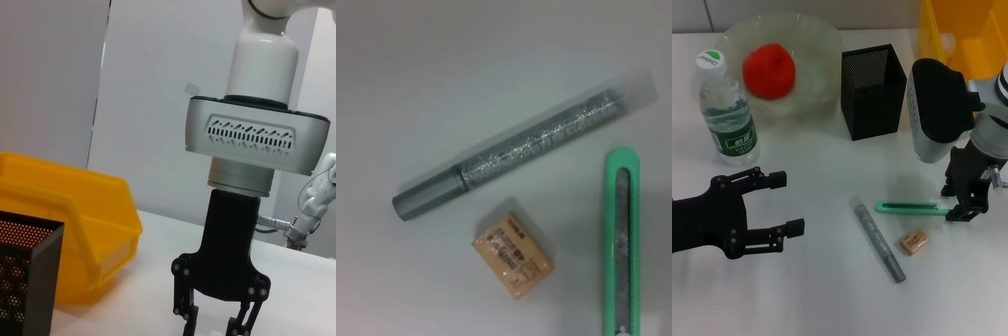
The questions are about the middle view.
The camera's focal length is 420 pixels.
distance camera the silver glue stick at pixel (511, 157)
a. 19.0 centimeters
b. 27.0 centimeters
a.
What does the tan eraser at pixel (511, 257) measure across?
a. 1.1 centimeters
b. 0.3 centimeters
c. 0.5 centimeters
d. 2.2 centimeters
d.
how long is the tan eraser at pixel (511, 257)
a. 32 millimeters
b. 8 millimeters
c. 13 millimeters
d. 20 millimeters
a.
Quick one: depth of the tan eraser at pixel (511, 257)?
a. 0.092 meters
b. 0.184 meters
b.
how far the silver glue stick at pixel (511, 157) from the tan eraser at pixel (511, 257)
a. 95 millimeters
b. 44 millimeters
b.
